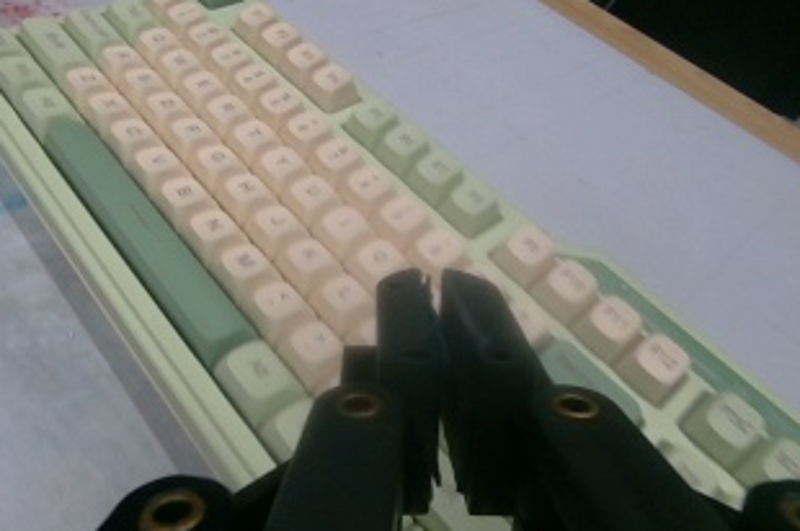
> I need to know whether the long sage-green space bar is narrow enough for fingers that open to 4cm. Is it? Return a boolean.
True
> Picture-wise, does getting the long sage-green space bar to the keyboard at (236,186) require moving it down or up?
Up
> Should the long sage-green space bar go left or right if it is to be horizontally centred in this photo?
Right
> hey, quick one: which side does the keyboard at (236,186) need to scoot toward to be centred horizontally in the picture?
Right
